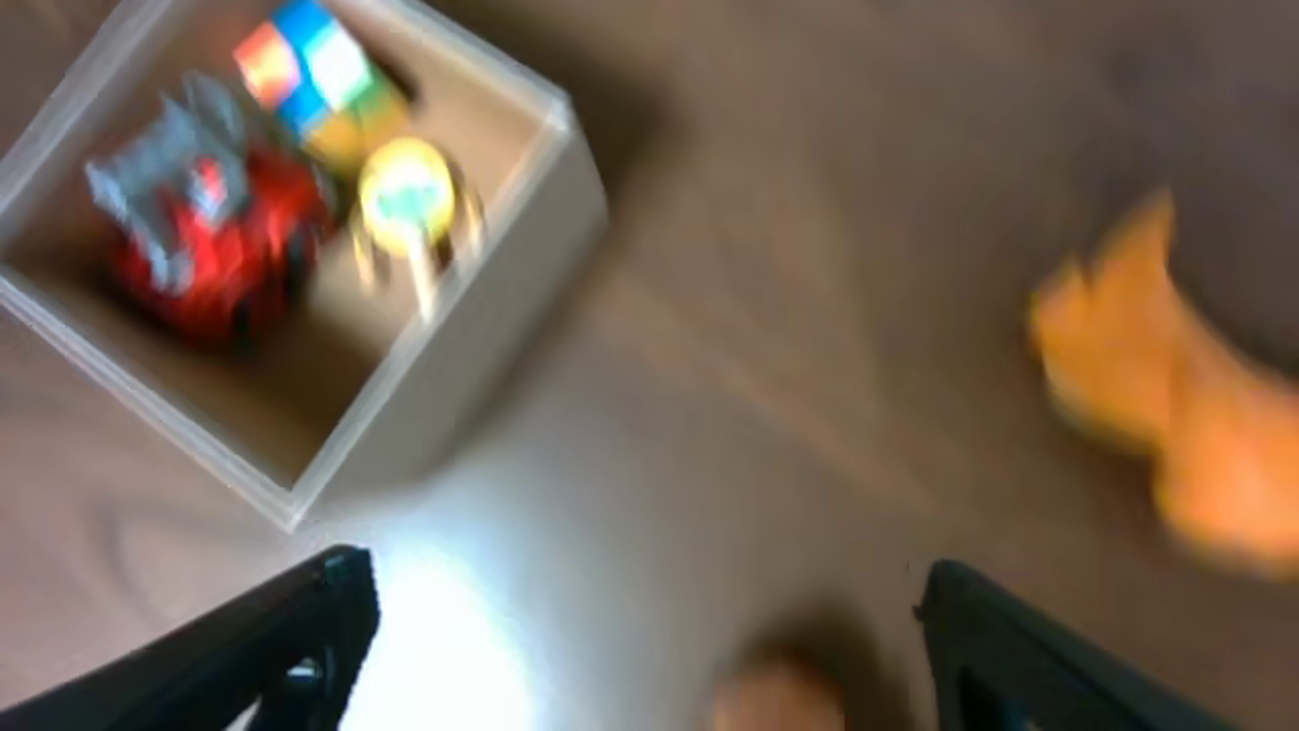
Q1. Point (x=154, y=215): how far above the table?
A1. Measured up from the table, point (x=154, y=215) is at 8.5 cm.

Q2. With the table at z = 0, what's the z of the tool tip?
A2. The tool tip's height over the table is 23.8 cm.

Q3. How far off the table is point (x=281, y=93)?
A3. Measured up from the table, point (x=281, y=93) is at 5.5 cm.

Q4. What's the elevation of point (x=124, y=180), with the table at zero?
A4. Measured up from the table, point (x=124, y=180) is at 10.0 cm.

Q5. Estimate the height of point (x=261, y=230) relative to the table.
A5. Point (x=261, y=230) is 5.2 cm above the table.

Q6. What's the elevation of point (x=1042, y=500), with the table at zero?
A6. Measured up from the table, point (x=1042, y=500) is at 0.0 cm.

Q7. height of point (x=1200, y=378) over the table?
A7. Point (x=1200, y=378) is 2.7 cm above the table.

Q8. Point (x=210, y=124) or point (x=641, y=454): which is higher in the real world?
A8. The one that's higher is point (x=210, y=124).

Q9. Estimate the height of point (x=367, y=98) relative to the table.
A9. Measured up from the table, point (x=367, y=98) is at 4.1 cm.

